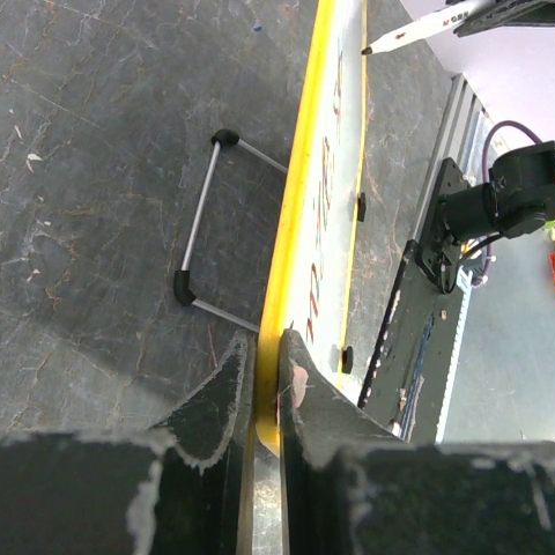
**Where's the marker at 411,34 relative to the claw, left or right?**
The answer is right.

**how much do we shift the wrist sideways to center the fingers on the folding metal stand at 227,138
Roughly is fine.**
I'd say 3 cm to the left.

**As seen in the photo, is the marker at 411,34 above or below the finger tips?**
The marker at 411,34 appears above the finger tips in the photo.

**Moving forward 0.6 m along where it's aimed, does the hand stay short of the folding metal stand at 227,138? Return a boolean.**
false

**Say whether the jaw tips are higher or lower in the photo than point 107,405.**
In the photo, the jaw tips appear higher than point 107,405.

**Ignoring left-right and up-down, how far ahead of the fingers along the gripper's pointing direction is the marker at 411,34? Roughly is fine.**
It's 17 cm.

